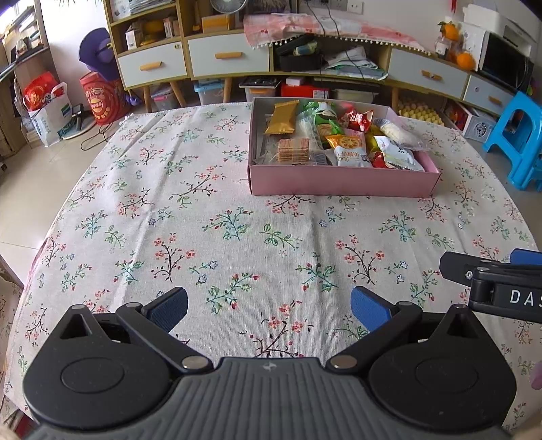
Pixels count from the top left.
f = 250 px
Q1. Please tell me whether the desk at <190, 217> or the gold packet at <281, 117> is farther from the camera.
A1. the gold packet

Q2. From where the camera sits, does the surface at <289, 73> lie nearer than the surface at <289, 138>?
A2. no

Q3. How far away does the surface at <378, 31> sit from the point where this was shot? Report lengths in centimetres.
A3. around 78.2 cm

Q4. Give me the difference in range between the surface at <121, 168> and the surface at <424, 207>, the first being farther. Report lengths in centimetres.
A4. around 5.8 cm

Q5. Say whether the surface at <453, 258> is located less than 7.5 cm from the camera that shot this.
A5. no

